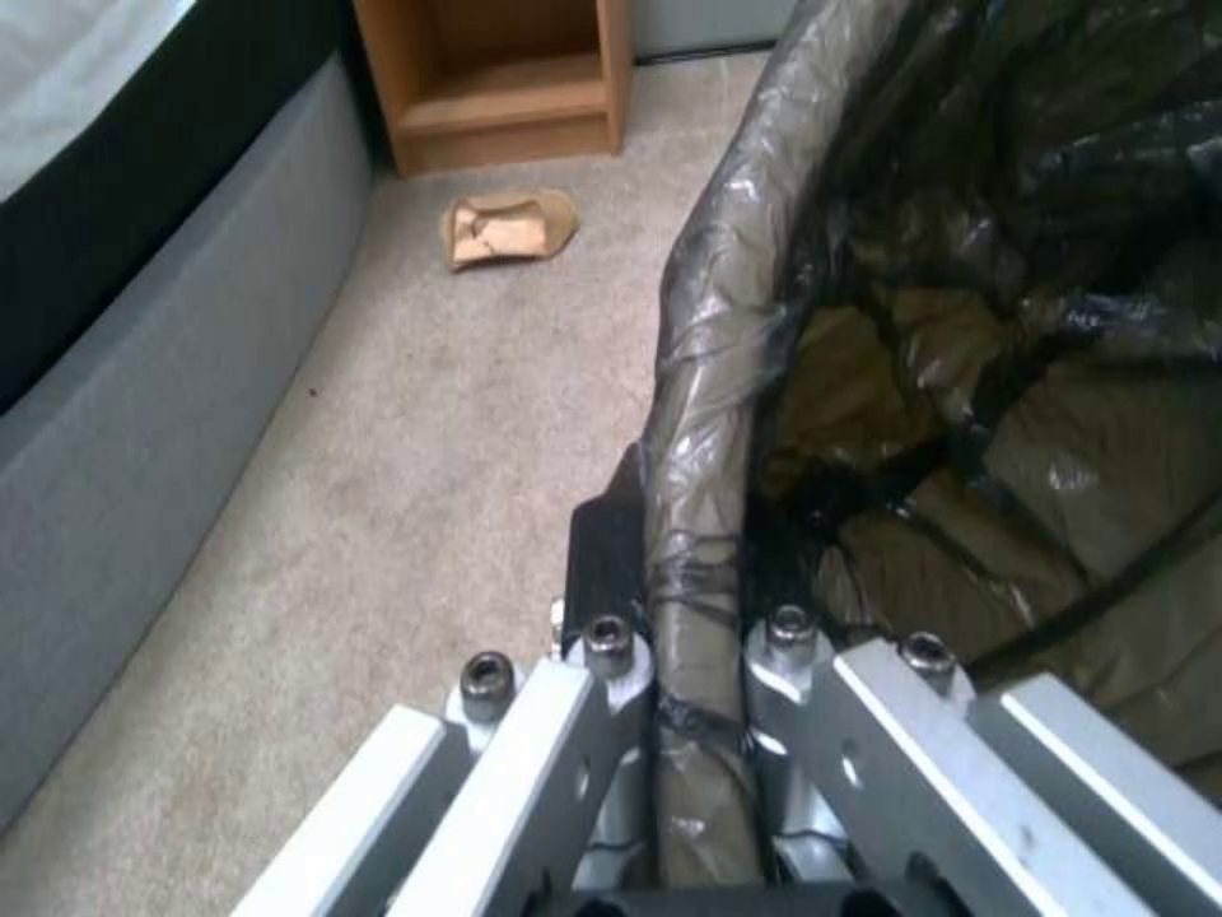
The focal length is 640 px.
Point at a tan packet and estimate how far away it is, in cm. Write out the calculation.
Pixel: (508, 231)
Opposite edges: (443, 236), (577, 219)
Apparent size = sqrt((577 - 443)^2 + (236 - 219)^2) = 135 px
True size ≈ 20.1 cm
Distance = focal length * true size / apparent size = 640 * 20.1 / 135 = 95.3 cm
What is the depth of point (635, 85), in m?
1.281
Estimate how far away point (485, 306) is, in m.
0.889
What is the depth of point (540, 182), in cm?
108.3
